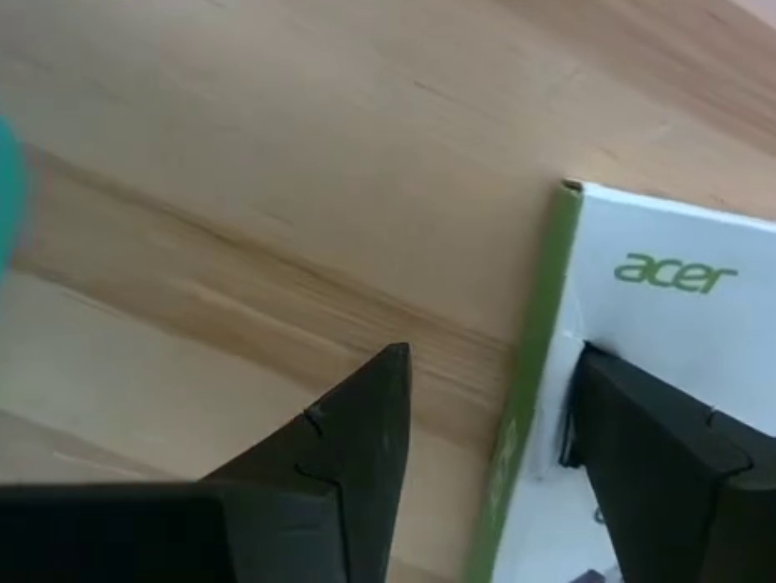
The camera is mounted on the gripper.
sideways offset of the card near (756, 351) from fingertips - right: 4.9 centimetres
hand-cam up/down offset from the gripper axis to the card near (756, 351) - up: 0.6 centimetres
